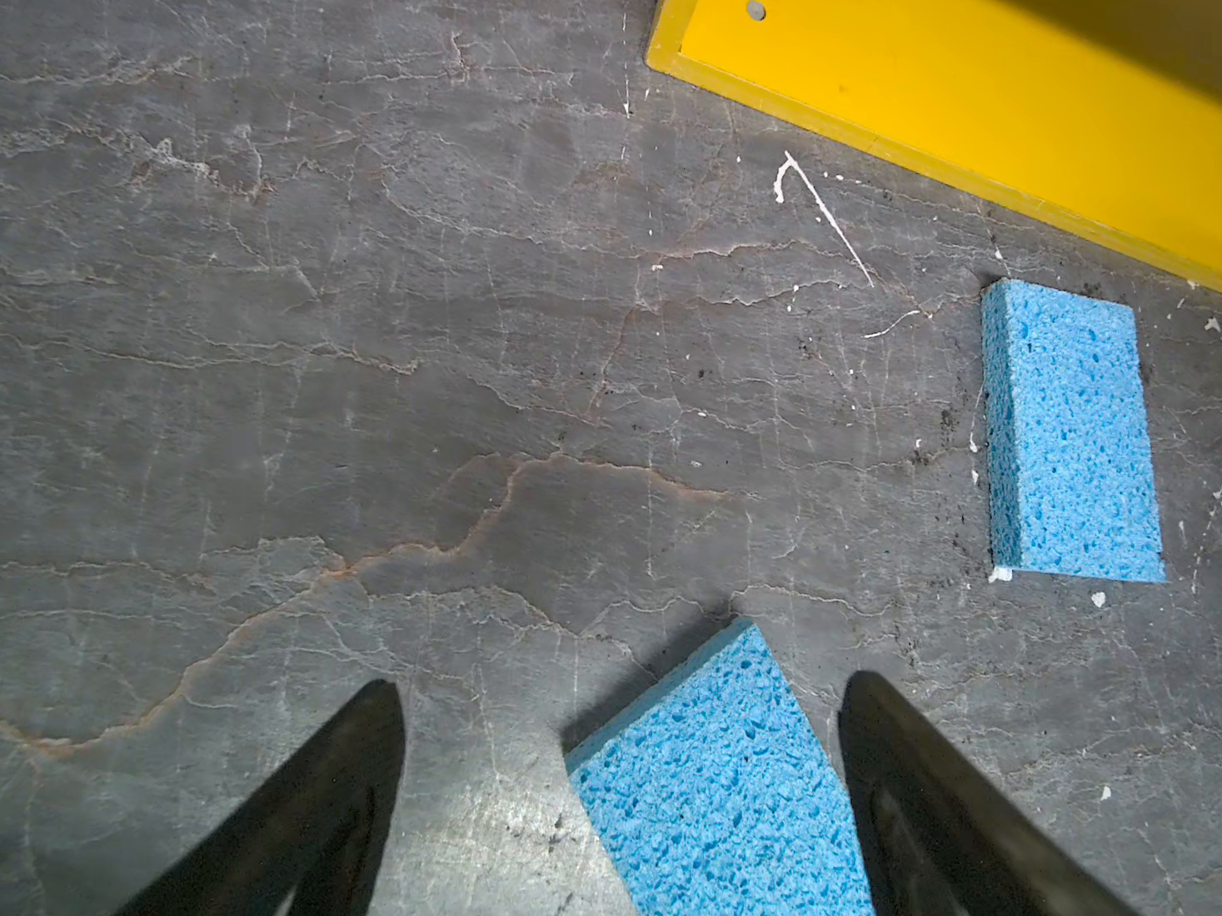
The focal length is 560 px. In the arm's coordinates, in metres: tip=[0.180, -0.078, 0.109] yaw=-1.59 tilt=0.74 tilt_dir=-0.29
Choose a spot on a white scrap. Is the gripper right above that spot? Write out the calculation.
White scrap: pixel (784, 151)
Where the gripper would land: (546, 634)
Gap right in the image ~ 0.101 m
Gap up in the image ~ 0.191 m
Image right, in the arm's axes = (cos(yaw), sin(yaw)) = (cos(-1.59), sin(-1.59)) = (-0.019, -1.000)
Image up, in the arm's axes = (-sin(yaw), cos(yaw)) = (1.000, -0.019)
Move = gap right * image right + gap up * image up = 0.101 * (-0.019, -1.000) + 0.191 * (1.000, -0.019) = (0.189, -0.105) m
New position = tip + move = (0.180, -0.078) + (0.189, -0.105) = (0.369, -0.183) m
Distance to move = sqrt(0.189**2 + (-0.105)**2) = 0.216 m
Lined up (within 0.02 m)? 0.216 >= 0.02, so no
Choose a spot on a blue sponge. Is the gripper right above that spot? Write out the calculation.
Blue sponge: pixel (1067, 411)
Where the gripper would land: (546, 634)
Gap right in the image ~ 0.225 m
Gap up in the image ~ 0.080 m
Image right, in the arm's axes = (cos(yaw), sin(yaw)) = (cos(-1.59), sin(-1.59)) = (-0.019, -1.000)
Image up, in the arm's axes = (-sin(yaw), cos(yaw)) = (1.000, -0.019)
Move = gap right * image right + gap up * image up = 0.225 * (-0.019, -1.000) + 0.080 * (1.000, -0.019) = (0.076, -0.227) m
New position = tip + move = (0.180, -0.078) + (0.076, -0.227) = (0.256, -0.305) m
Distance to move = sqrt(0.076**2 + (-0.227)**2) = 0.239 m
Lined up (within 0.02 m)? 0.239 >= 0.02, so no
